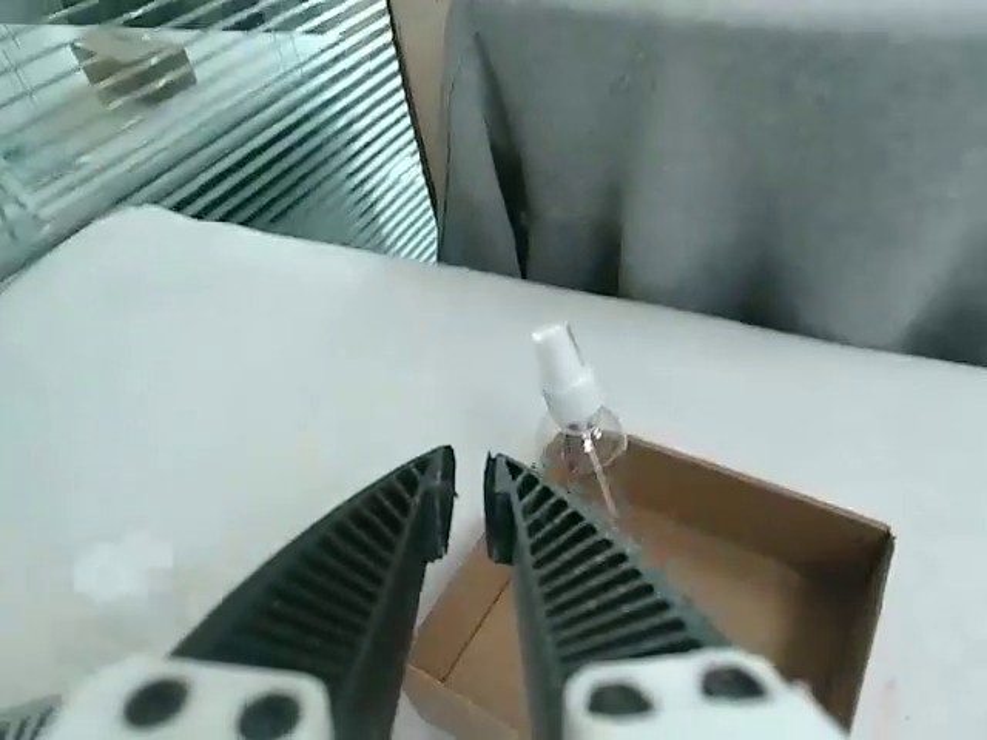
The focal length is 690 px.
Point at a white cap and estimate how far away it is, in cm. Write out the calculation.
Location: (571, 389)
Edge pixels: (542, 382), (589, 367)
Span in pixels = √((589 − 542)² + (382 − 367)²) = 49 px
Physical span ≈ 2.0 cm
Distance from the camera = focal length × physical span / span in pixels = 690 × 2.0 / 49 = 28.2 cm
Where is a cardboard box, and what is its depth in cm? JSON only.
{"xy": [787, 569], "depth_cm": 35.5}
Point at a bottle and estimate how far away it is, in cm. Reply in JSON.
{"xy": [580, 435], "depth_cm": 30.0}
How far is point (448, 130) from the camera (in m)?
0.583
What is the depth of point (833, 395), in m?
0.440
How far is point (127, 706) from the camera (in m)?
0.070
